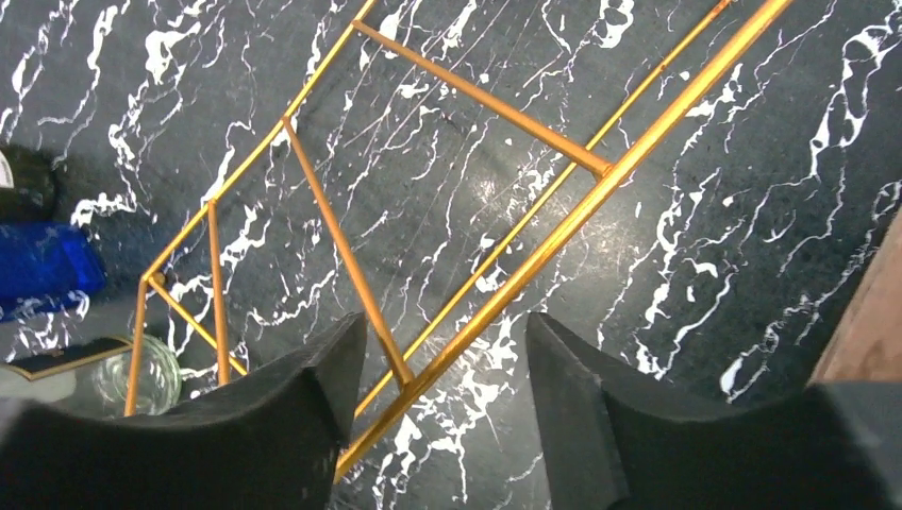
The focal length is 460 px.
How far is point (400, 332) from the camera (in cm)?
35.1
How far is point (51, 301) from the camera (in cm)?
35.5
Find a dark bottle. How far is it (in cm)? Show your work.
Position in the image: (27, 167)
Endpoints: (28, 149), (28, 220)
Size in the image = 220 - 149 = 71 px
Physical size ≈ 5.8 cm
Distance from the camera = focal length · physical size / size in the image = 460 · 5.8 / 71 = 37.6 cm
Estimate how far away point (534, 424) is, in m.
0.34
